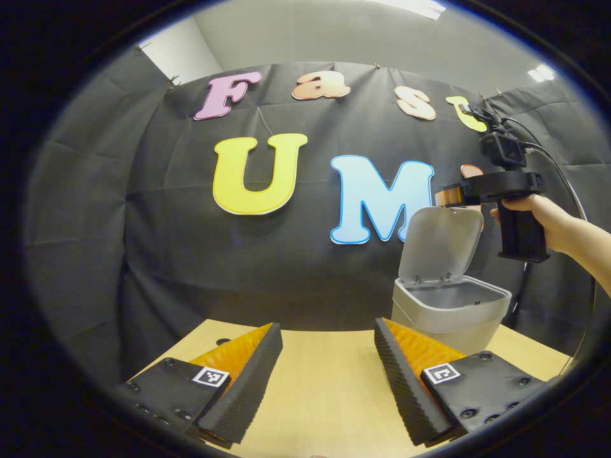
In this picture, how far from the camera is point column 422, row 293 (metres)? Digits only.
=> 0.409
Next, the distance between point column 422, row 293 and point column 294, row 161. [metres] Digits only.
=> 0.620
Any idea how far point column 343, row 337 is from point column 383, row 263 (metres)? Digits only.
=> 0.341
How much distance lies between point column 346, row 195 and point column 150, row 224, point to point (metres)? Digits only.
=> 0.827
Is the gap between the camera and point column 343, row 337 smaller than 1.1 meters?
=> yes
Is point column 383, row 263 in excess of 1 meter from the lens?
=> no
